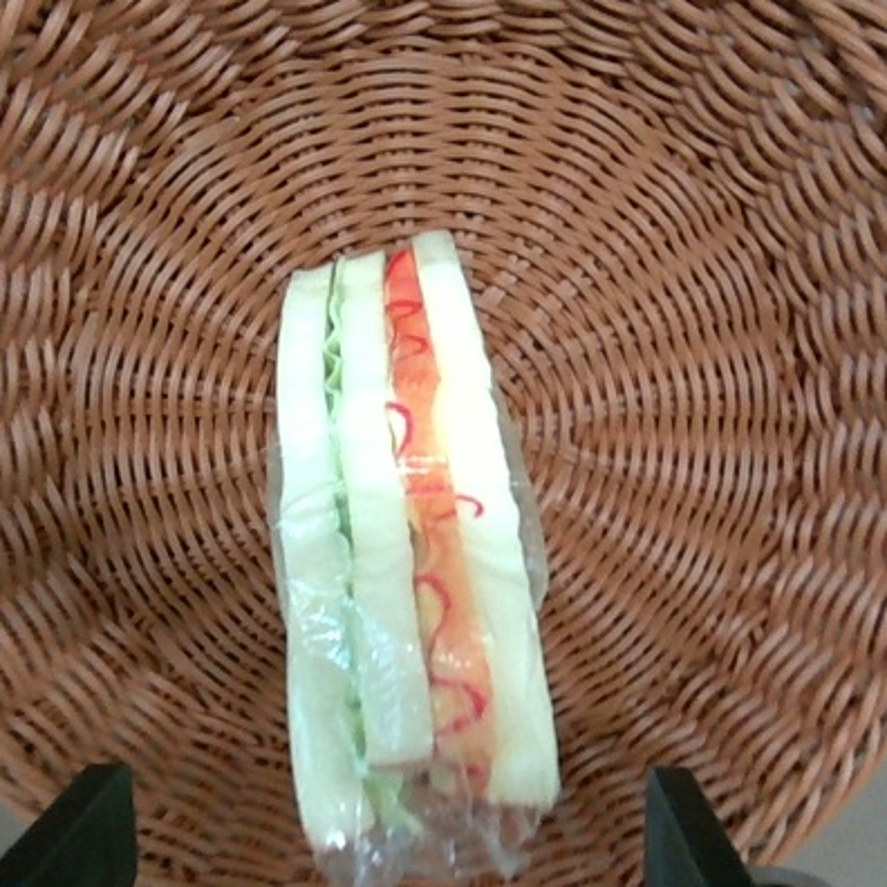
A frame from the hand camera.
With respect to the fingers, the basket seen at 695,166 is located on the right.
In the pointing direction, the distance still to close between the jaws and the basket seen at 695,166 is 11 centimeters.
